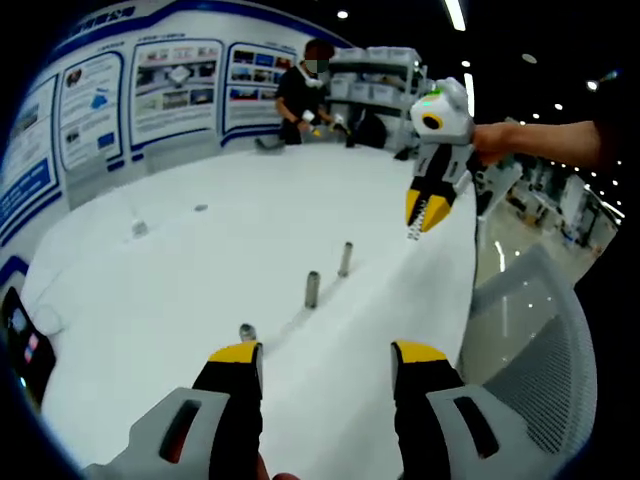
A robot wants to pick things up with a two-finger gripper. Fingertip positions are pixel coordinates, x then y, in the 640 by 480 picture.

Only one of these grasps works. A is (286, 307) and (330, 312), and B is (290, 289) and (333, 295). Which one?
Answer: B

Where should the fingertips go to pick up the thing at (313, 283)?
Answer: [[296, 290], [328, 294]]

